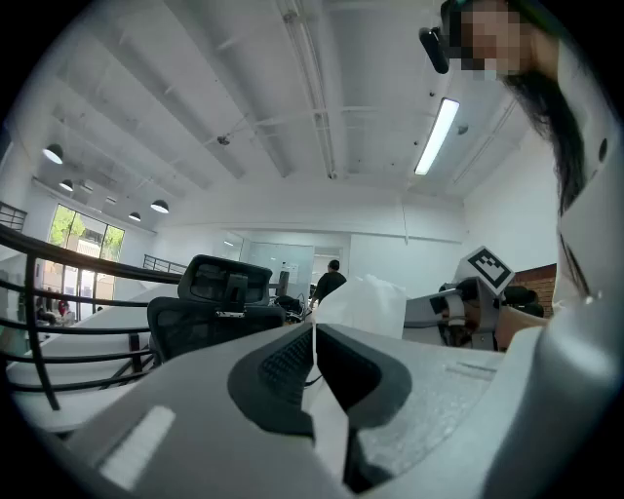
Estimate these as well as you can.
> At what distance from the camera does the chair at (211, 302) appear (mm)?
approximately 396 millimeters
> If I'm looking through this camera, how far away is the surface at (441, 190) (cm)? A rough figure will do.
approximately 236 centimeters
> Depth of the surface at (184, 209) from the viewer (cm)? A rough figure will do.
approximately 426 centimeters
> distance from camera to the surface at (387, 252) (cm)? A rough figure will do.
approximately 252 centimeters
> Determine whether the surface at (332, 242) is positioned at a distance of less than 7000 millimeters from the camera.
yes
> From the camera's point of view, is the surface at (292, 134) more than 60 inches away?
yes
